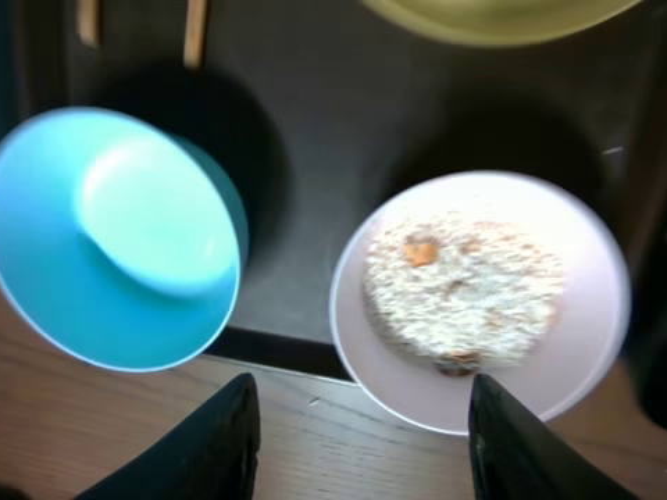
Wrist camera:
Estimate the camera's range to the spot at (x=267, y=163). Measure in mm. about 226 mm
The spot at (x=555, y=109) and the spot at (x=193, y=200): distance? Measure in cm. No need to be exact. about 18 cm
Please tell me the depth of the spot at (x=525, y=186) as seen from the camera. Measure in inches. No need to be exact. about 7 in
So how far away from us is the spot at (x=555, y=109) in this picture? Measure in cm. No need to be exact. about 20 cm
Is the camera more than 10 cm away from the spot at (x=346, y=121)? yes
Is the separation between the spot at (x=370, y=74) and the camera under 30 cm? yes
